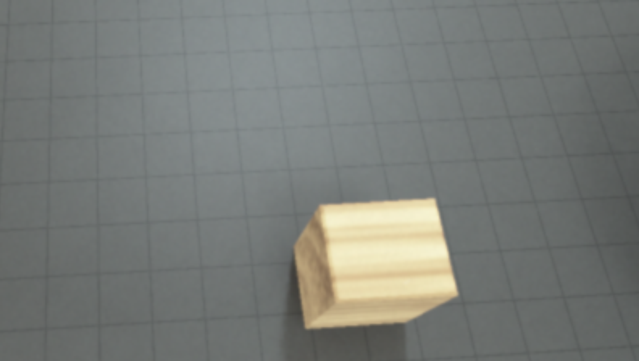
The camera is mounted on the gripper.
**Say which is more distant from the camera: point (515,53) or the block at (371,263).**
point (515,53)

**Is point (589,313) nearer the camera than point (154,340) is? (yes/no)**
no

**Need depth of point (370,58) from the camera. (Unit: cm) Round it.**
approx. 26 centimeters

